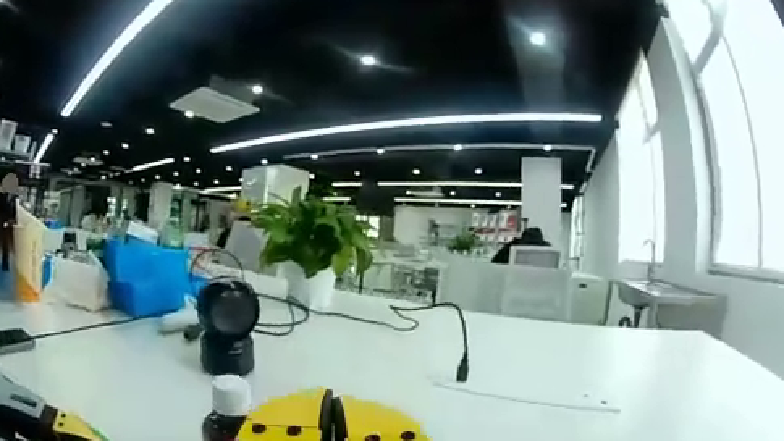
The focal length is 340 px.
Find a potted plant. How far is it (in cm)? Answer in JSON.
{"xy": [317, 238], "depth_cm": 88.3}
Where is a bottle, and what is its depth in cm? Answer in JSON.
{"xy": [230, 391], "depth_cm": 20.7}
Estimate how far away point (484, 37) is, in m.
2.51
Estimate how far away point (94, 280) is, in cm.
58.2
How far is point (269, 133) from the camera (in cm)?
498.2
